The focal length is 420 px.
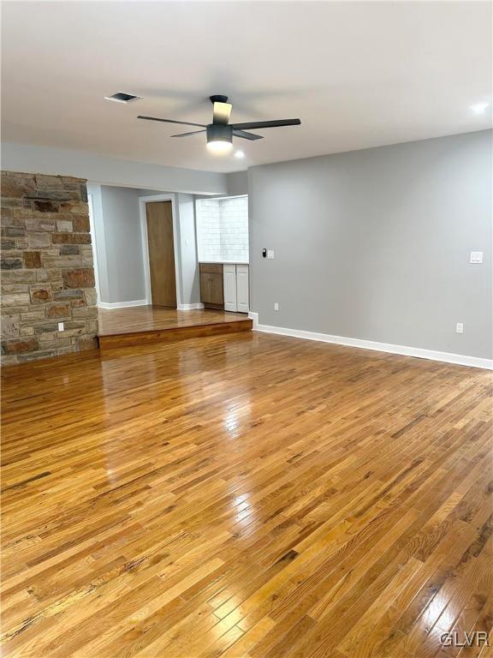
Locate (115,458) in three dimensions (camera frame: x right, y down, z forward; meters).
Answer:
(-0.86, 0.85, 2.76)

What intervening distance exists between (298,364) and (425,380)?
1.36 meters

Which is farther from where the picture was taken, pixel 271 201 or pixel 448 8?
pixel 271 201

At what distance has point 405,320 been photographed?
17.0 feet

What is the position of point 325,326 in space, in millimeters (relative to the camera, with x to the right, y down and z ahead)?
(1125, -30, 5984)

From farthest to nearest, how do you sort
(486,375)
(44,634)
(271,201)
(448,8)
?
(271,201) > (486,375) > (448,8) > (44,634)

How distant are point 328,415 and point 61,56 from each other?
307cm

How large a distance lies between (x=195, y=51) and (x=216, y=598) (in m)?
2.84

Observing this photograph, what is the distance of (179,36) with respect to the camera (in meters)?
2.32

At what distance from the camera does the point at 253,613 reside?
5.18ft

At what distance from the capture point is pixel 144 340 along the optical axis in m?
5.94

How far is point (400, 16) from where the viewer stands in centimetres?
214

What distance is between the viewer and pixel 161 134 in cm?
433

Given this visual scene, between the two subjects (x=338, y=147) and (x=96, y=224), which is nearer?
(x=338, y=147)

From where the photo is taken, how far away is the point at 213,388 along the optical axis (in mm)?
4070

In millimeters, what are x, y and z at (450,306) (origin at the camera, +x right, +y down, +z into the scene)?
(2320, -258, 4789)

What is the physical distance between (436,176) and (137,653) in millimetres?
4993

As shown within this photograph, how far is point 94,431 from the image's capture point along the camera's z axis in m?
3.18

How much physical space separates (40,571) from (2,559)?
23 cm

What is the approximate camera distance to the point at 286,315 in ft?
21.1

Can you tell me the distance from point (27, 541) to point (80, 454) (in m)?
0.85

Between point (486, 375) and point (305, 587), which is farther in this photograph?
point (486, 375)

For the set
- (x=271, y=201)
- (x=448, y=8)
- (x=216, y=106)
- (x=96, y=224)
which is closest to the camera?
(x=448, y=8)
